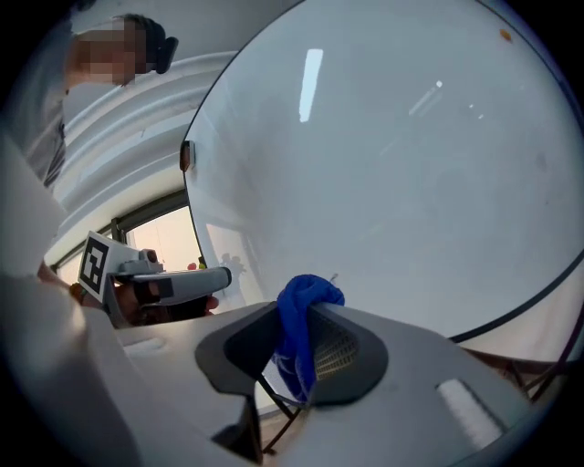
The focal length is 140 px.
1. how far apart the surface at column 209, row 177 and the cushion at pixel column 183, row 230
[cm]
Not in view.
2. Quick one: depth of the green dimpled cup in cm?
No green dimpled cup in this image.
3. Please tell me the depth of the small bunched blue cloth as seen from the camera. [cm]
10.0
